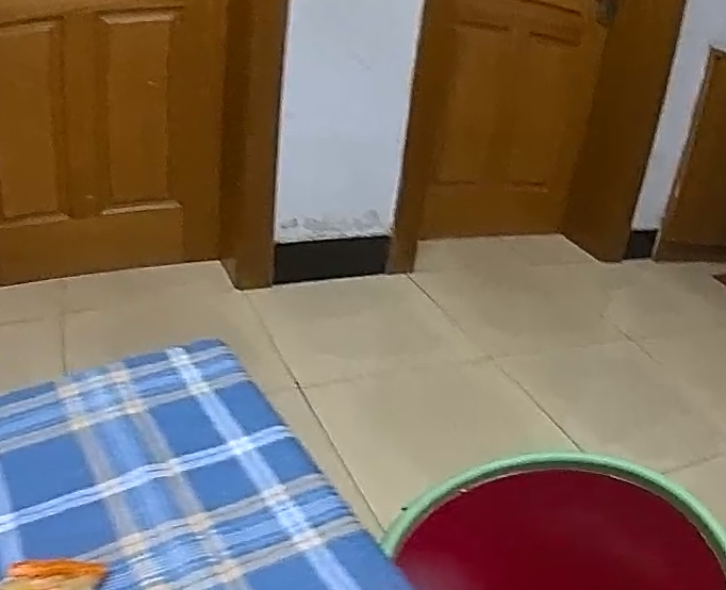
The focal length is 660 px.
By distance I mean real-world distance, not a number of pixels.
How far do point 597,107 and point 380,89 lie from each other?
3.286 feet

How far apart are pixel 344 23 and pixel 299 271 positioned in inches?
27.51

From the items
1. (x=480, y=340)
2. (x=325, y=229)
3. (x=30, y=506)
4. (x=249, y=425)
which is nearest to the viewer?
(x=30, y=506)

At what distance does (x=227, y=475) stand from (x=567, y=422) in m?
1.190

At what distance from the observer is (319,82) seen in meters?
1.617

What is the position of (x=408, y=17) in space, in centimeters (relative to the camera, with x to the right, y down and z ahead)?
(11.4, -73.9, 161.9)

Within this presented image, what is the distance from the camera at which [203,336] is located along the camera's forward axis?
5.168 feet

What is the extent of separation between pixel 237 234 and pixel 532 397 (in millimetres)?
886

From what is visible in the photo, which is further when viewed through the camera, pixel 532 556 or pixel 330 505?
pixel 532 556

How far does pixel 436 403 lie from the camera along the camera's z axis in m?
1.415

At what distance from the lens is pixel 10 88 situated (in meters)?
1.496

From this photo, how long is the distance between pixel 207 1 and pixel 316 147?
20.12 inches

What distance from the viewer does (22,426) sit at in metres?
0.386

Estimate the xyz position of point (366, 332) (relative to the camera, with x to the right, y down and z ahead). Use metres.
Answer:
(0.009, 0.095, 1.658)

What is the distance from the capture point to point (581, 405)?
58.09 inches

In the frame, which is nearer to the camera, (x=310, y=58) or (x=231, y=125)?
(x=310, y=58)

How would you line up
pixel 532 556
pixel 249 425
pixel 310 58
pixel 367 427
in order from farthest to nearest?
pixel 310 58 → pixel 367 427 → pixel 532 556 → pixel 249 425

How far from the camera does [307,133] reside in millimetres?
1673

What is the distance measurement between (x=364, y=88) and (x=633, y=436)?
3.581ft

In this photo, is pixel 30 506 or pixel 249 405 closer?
pixel 30 506

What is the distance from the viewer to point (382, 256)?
6.364ft

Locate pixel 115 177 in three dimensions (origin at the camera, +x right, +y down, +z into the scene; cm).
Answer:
(-68.3, -35.2, 173.2)

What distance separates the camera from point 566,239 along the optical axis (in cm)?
248.0
